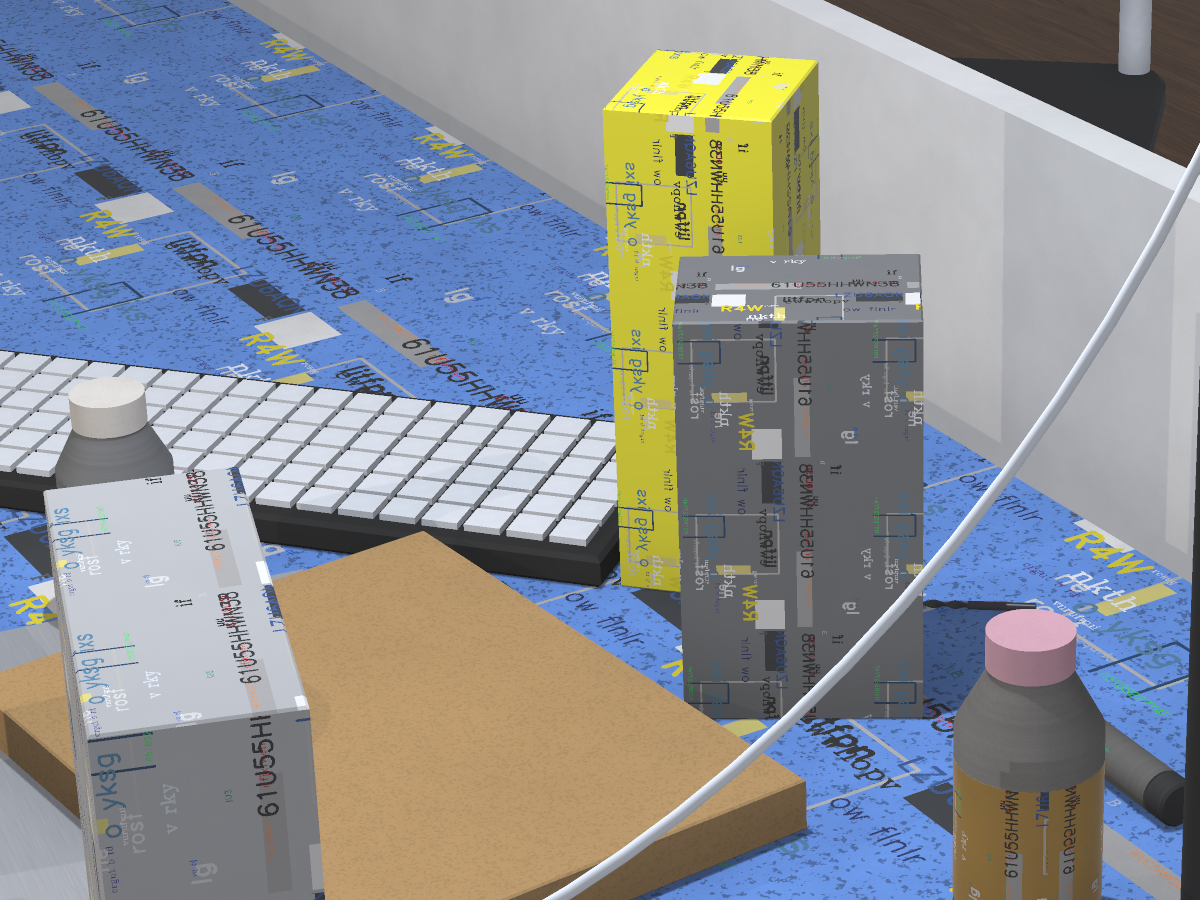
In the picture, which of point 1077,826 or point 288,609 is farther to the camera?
point 288,609

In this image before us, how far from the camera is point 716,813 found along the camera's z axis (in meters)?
1.28

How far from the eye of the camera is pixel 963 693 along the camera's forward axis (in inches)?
55.16

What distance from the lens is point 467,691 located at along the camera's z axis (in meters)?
1.37

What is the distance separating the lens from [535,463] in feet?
5.13

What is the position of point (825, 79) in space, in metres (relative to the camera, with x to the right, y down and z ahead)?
(0.104, -0.172, 1.686)

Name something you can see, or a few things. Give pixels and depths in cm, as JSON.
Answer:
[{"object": "bottle", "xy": [1028, 769], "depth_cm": 119.5}]

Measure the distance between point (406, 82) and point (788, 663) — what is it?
78.9 centimetres

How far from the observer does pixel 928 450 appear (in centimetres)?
159.9

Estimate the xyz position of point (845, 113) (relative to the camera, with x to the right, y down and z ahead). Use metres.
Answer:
(0.113, -0.155, 1.678)

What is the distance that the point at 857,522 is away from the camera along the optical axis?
1.35 meters

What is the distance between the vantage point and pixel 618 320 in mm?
1441

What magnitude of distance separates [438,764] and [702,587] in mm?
123

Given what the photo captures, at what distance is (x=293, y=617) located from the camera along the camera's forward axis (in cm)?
143.0

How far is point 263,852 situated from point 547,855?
296mm

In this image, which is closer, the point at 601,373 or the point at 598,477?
the point at 598,477

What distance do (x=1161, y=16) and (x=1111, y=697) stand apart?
11.456 ft

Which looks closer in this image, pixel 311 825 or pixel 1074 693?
pixel 311 825
